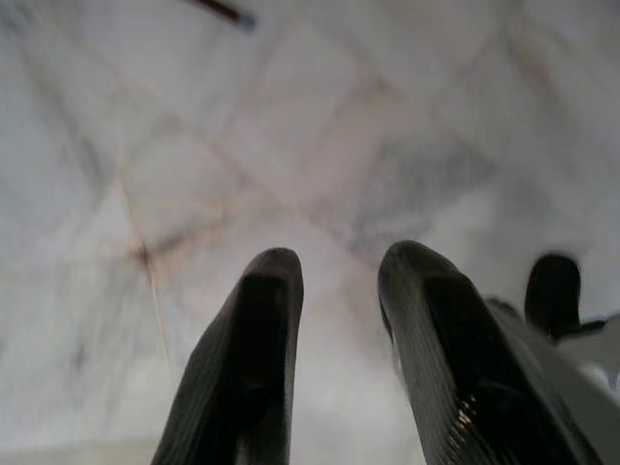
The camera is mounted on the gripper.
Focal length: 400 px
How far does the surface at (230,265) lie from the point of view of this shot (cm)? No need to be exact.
~67 centimetres

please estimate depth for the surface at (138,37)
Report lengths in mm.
~773 millimetres

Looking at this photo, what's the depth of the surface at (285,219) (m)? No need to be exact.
~0.66 metres

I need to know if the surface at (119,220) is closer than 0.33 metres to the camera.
no

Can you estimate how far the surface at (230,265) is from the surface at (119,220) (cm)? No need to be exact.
~22 centimetres

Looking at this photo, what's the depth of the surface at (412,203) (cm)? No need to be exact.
~63 centimetres

